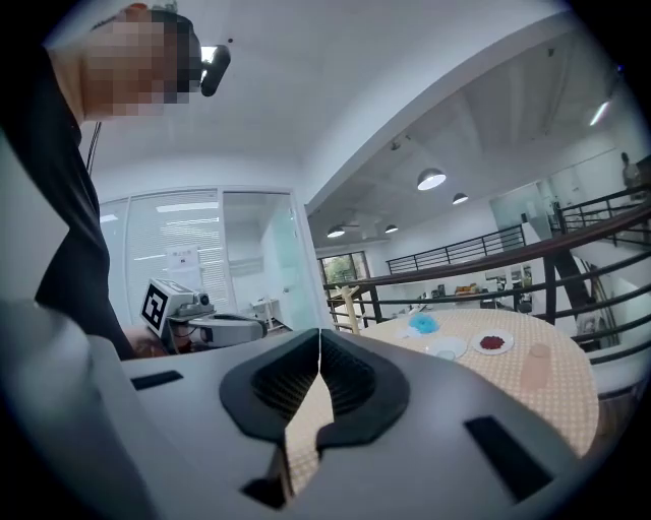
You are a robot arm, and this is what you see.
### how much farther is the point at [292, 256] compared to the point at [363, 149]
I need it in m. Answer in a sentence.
Along the optical axis, the point at [292, 256] is offset behind the point at [363, 149] by 0.97 m.

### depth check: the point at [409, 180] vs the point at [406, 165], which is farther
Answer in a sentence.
Comparing the point at [406, 165] and the point at [409, 180], the more distant object is the point at [409, 180].

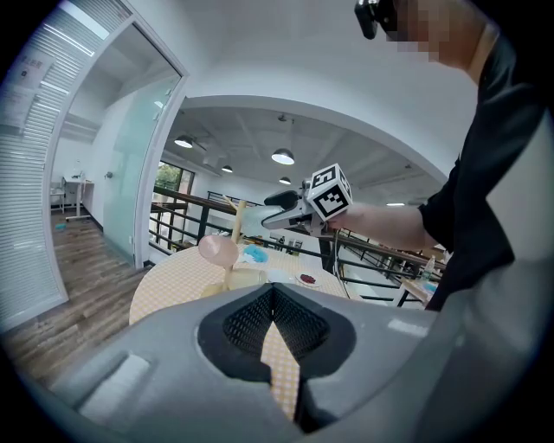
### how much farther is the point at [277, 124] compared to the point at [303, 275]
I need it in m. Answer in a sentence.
Along the optical axis, the point at [277, 124] is offset behind the point at [303, 275] by 2.65 m.

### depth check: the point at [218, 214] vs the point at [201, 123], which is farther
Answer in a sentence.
Comparing the point at [201, 123] and the point at [218, 214], the more distant object is the point at [218, 214].

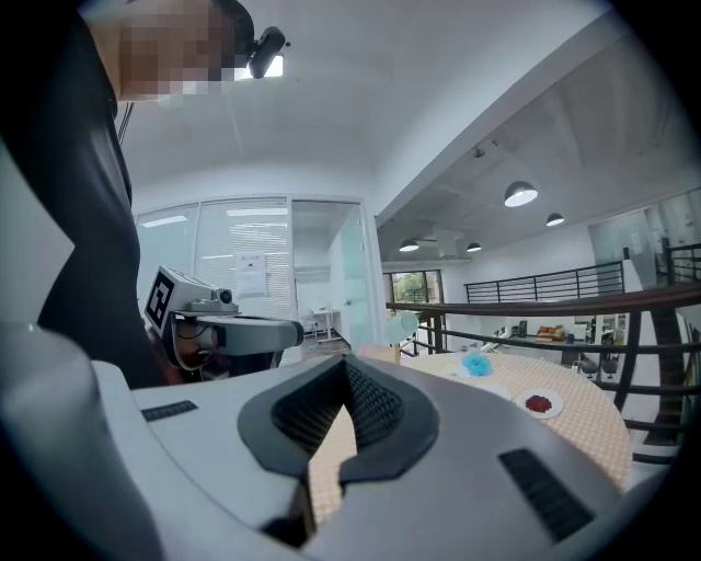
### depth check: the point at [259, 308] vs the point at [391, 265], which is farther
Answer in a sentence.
Comparing the point at [391, 265] and the point at [259, 308], the more distant object is the point at [391, 265].

